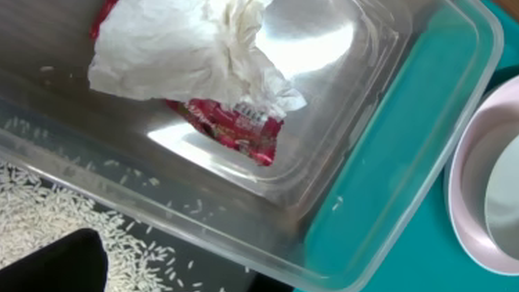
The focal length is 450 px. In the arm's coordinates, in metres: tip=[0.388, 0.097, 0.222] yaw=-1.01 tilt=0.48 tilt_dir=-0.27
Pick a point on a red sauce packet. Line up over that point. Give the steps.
Red sauce packet: at (240, 128)
Going straight down, the gripper lands at: (208, 109)
Offset right in the picture ≈ 0.019 m
Offset up in the picture ≈ -0.013 m
Picture right, in the arm's axes = (cos(yaw), sin(yaw)) = (cos(-1.01), sin(-1.01)) = (0.532, -0.847)
Picture up, in the arm's axes = (-sin(yaw), cos(yaw)) = (0.847, 0.532)
Move = offset right · picture right + offset up · picture up = 0.019 · (0.532, -0.847) + (-0.013) · (0.847, 0.532) = (-0.001, -0.023) m
Goal = tip + move = (0.388, 0.097) + (-0.001, -0.023) = (0.387, 0.074) m
Length of the move = √((-0.001)² + (-0.023)²) = 0.023 m
Lined up to begin with (within 0.02 m)? 0.023 ≥ 0.02, so no
